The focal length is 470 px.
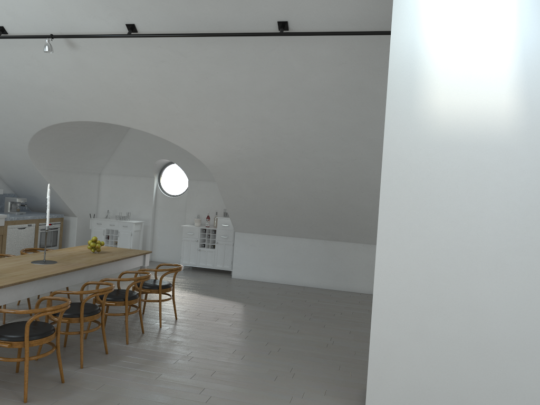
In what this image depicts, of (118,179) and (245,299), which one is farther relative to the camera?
(118,179)

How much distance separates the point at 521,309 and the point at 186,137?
517 cm

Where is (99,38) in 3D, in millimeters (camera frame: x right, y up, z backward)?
(-2168, 1903, -5942)

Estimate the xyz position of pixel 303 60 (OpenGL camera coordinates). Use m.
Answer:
(0.40, 1.53, -5.59)

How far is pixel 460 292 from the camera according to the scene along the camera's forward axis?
11.3ft

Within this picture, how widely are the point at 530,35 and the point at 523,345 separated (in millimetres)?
2233

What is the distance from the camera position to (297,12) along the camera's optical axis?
510 centimetres

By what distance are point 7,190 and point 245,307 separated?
19.3 ft

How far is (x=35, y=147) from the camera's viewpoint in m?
8.37

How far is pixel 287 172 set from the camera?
737cm

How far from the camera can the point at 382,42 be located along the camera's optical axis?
5.19m

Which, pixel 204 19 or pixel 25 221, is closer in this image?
pixel 204 19

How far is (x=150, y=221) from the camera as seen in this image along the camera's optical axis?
10.4 m

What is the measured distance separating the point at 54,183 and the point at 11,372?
575 centimetres

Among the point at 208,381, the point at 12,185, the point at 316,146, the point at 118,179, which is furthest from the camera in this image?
the point at 118,179

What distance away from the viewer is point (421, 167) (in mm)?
3536

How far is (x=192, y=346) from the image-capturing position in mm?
5137

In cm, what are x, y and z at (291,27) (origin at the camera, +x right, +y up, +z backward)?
(25, 181, -526)

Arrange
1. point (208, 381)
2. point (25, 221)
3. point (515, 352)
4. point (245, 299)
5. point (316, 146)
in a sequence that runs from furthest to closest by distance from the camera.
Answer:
1. point (25, 221)
2. point (245, 299)
3. point (316, 146)
4. point (208, 381)
5. point (515, 352)

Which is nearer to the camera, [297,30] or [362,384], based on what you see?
[362,384]

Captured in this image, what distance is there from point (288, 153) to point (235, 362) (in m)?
3.26

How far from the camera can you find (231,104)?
6.41 m

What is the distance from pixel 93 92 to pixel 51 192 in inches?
138
